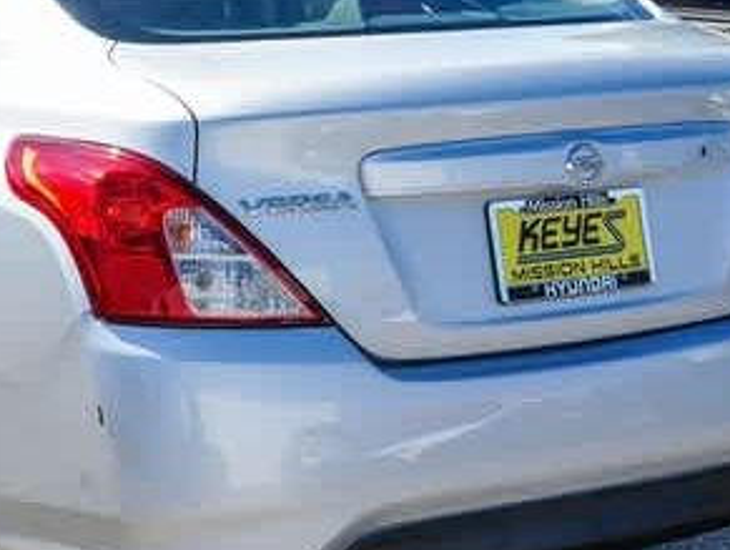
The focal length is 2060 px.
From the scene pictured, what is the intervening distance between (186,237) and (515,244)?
58 centimetres

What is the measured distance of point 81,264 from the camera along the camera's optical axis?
11.2 ft

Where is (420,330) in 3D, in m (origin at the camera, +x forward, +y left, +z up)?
(3.45, -0.09, -0.09)

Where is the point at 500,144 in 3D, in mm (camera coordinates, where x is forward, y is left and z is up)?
(3565, -232, 225)

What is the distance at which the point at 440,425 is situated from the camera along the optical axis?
3414mm

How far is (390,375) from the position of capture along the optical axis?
3418mm

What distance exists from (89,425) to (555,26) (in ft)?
4.38

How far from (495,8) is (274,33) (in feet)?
1.75

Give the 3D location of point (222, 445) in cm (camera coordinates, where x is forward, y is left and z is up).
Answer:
(332, 23, -28)

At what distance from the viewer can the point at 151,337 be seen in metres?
3.35

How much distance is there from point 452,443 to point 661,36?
3.58 ft

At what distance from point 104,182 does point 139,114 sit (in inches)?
5.3

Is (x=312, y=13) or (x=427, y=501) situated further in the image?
(x=312, y=13)

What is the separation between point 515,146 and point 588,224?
194 mm

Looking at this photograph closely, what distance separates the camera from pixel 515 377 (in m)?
3.50

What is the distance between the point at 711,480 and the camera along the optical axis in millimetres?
3727

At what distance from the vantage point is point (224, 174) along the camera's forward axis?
339 cm

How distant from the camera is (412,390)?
134 inches

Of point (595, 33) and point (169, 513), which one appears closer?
point (169, 513)

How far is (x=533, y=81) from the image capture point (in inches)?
144
